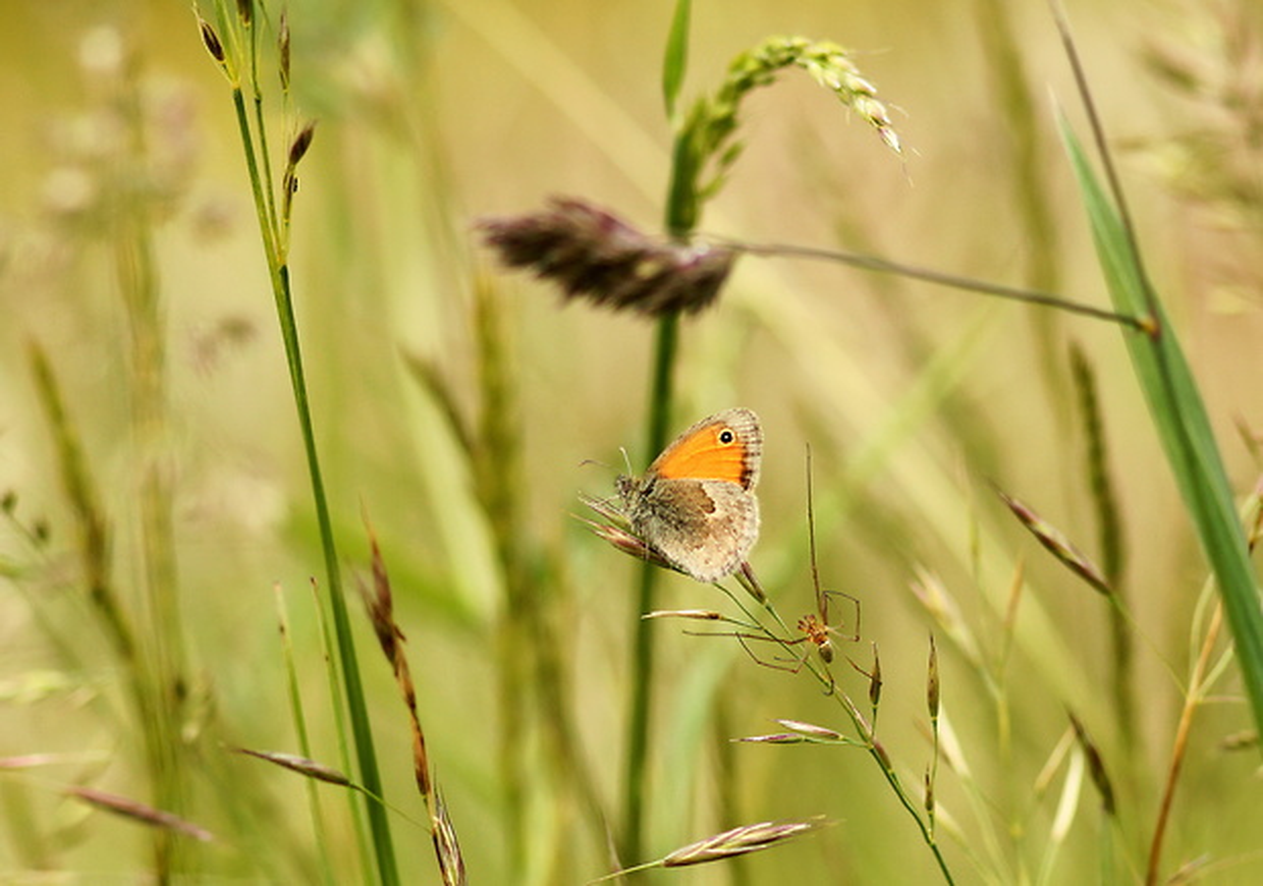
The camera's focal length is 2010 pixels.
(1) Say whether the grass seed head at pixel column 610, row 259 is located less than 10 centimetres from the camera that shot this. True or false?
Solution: False.
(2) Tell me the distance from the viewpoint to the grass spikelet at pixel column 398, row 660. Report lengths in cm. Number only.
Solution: 21.4
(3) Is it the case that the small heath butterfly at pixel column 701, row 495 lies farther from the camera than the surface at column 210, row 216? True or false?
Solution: False.
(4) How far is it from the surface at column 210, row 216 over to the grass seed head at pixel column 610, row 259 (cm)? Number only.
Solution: 11.8
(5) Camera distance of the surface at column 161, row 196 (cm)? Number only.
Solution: 31.4
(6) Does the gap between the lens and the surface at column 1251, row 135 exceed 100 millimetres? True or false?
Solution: True.
